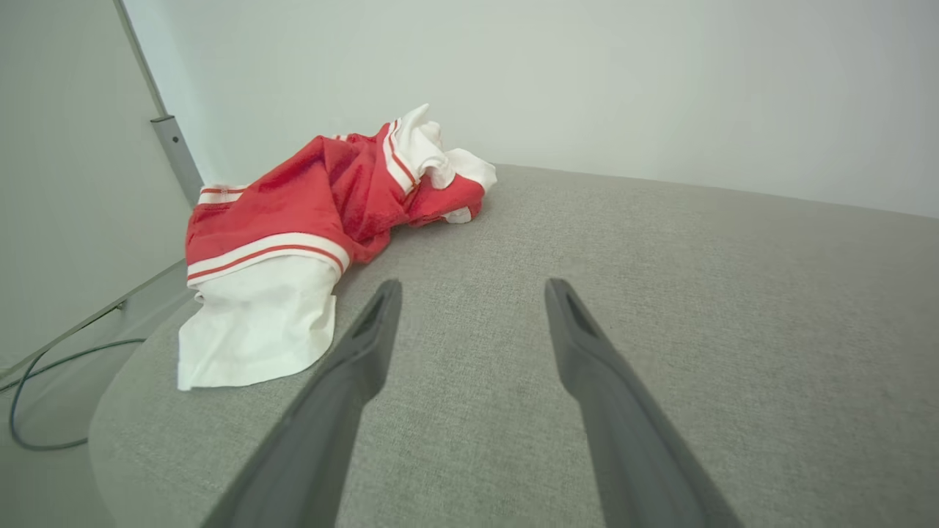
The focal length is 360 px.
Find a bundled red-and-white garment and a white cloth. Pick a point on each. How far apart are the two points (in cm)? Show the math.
Bundled red-and-white garment: pixel (282, 232), depth: about 26.6 cm
White cloth: pixel (255, 336), depth: about 24.6 cm
Gap across the image: about 7.6 cm
Depth gap = 26.6 - 24.6 = 2.0 cm
Distance = sqrt(gap across the image^2 + depth gap^2) = sqrt(7.6^2 + 2.0^2) = 7.9 cm
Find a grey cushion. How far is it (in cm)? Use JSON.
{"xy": [761, 295], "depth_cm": 25.8}
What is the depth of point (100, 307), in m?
0.640
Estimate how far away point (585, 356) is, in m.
0.080
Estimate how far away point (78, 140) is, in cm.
56.7
